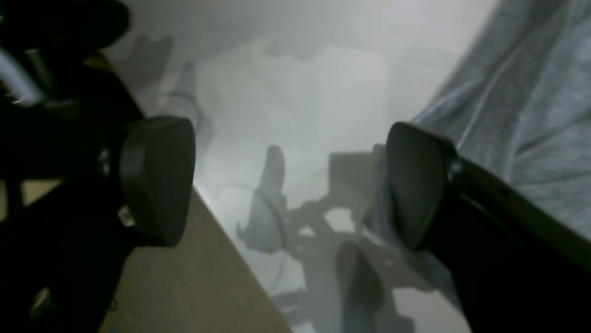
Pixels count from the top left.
Checking: how far is the T-shirt @ (562, 108) from my camera right now? Answer in centimetres. Reply in plain English.
About 16.3 centimetres.
Checking: how far is point (285, 205) from my camera right now? Answer in centimetres. Reply in plain English.
About 25.4 centimetres.
Checking: how far is point (474, 27) from my camera right now? Answer in centimetres. Reply in plain English.
About 18.3 centimetres.
Checking: how far is point (380, 236) from my camera right now? Answer in centimetres. Reply in plain English.
About 21.1 centimetres.
Checking: how far is point (253, 39) from my camera right now? Answer in centimetres. Reply in plain English.
About 27.1 centimetres.
Checking: how far is point (442, 97) from my camera right now? Answer in centimetres. Reply in plain English.
About 19.3 centimetres.
